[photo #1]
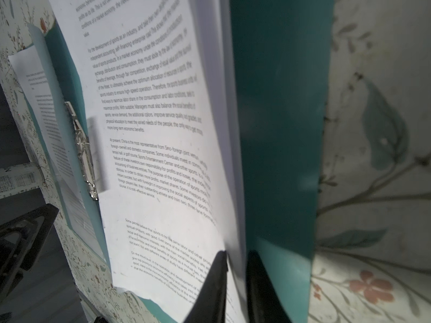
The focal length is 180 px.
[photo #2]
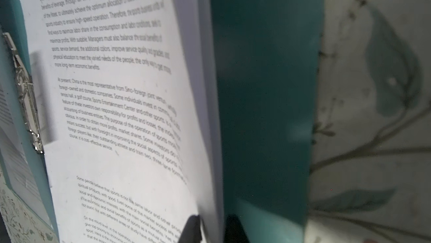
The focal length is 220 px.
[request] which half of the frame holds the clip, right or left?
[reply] left
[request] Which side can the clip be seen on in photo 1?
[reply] left
